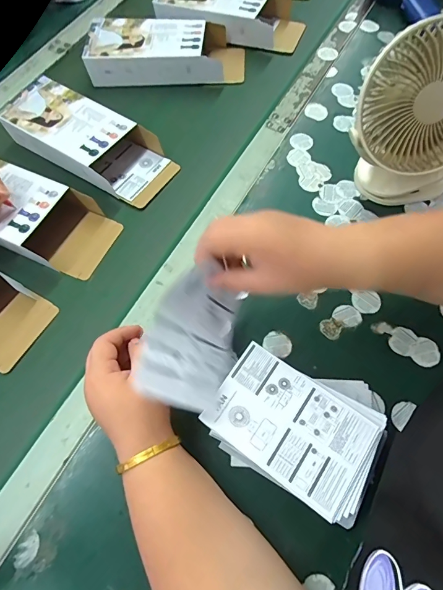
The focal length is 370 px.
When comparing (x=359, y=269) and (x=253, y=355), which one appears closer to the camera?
(x=359, y=269)

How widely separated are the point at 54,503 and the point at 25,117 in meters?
0.48

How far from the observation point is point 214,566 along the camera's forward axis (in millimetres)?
286

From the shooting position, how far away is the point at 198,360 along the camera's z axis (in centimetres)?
34.5

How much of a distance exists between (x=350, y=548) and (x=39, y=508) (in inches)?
11.56

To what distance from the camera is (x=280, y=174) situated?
511 mm

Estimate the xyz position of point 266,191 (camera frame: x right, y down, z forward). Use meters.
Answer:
(0.062, -0.141, 0.498)

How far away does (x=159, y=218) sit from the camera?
50.2 centimetres

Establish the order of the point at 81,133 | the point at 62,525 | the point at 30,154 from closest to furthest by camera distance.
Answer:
1. the point at 62,525
2. the point at 81,133
3. the point at 30,154

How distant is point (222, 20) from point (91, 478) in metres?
0.67

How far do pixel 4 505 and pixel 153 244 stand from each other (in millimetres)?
325

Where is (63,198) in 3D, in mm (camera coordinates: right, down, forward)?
(-200, -122, 463)

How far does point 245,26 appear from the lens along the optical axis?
22.89 inches

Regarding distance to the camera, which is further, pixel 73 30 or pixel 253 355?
pixel 73 30

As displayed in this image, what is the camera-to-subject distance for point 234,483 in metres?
0.36

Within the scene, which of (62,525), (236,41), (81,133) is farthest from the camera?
(236,41)

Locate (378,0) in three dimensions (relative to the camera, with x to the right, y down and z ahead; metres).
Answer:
(0.269, -0.502, 0.626)

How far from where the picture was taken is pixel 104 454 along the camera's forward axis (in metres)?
0.37

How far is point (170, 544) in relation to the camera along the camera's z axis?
28.8cm

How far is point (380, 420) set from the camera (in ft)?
1.13

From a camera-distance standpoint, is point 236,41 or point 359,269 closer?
point 359,269

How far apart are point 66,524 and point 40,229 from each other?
31.6 cm

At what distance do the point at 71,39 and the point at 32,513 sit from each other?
2.376ft
